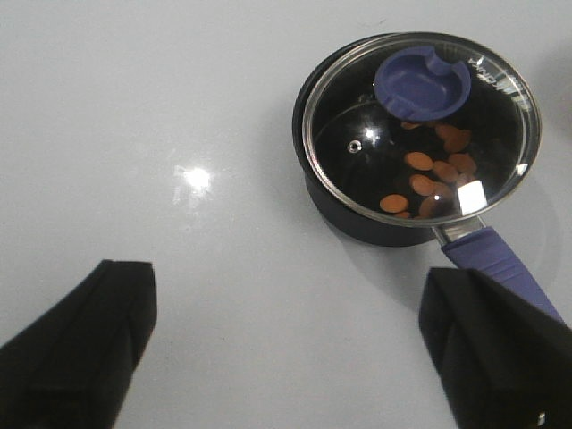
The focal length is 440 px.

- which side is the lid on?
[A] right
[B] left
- A
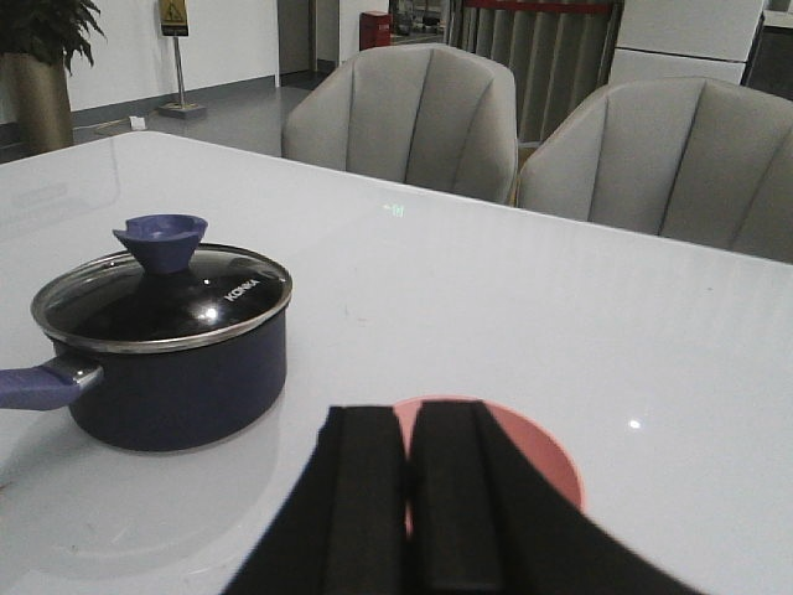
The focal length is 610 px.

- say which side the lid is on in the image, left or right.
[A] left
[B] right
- A
